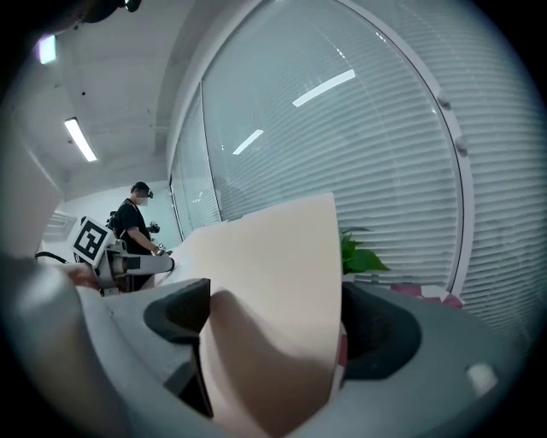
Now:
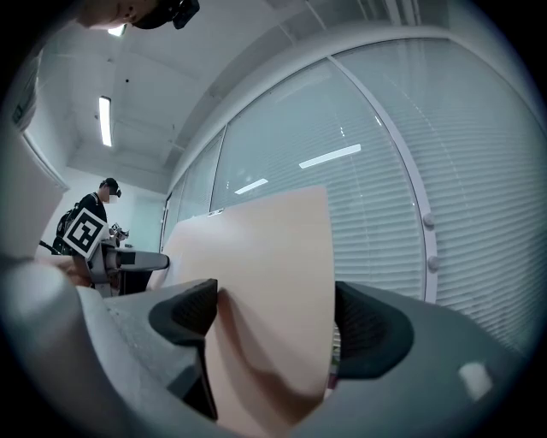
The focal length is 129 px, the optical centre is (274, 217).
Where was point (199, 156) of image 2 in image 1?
[184, 126]
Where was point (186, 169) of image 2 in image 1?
[177, 145]
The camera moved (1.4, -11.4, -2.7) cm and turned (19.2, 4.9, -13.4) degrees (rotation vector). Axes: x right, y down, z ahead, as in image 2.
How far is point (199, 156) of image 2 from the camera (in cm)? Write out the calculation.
Match in image 1: (184, 126)
Lens distortion: too large to triangulate
Depth: about 152.0 cm
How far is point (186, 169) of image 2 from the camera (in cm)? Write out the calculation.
Match in image 1: (177, 145)
Lens distortion: too large to triangulate
Depth: about 185.9 cm
